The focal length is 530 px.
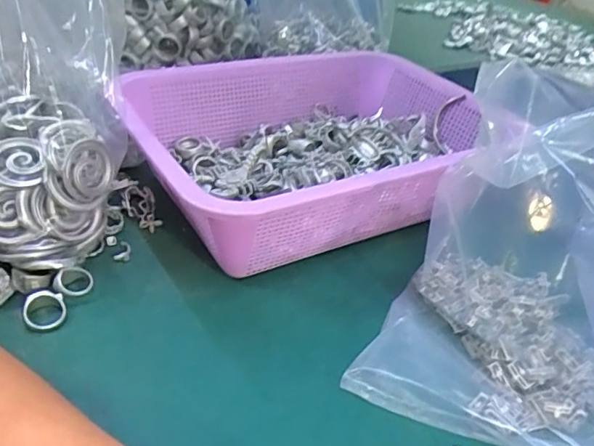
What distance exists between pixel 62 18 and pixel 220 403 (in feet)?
0.836

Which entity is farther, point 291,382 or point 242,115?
point 242,115

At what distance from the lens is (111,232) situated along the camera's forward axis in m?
0.388

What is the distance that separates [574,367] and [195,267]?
0.249 m

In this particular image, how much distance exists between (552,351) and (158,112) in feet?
1.173

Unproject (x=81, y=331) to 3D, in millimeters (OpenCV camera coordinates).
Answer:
(-128, 65, 318)

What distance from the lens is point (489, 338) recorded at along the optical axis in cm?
32.5

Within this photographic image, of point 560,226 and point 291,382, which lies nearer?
point 291,382

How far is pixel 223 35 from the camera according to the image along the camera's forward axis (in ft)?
1.909

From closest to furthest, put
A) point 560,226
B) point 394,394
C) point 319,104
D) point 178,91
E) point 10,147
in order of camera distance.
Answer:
point 394,394, point 10,147, point 560,226, point 178,91, point 319,104

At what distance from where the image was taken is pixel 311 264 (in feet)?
1.291

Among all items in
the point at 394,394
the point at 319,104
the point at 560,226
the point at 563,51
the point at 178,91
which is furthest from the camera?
the point at 563,51

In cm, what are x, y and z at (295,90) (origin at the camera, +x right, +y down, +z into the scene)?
(-0.1, -13.0, 52.3)

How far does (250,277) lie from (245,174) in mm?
94

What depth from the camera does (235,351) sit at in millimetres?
319

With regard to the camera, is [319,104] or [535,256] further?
[319,104]

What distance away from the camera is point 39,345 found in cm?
30.6

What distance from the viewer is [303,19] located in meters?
0.618

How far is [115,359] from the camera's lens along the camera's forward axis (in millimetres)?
302

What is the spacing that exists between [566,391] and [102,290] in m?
0.289

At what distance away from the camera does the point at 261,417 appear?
28.4 centimetres

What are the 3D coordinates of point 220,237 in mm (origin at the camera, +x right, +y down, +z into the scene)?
(-47, 9, 324)

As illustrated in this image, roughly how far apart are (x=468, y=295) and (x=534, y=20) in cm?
82.2
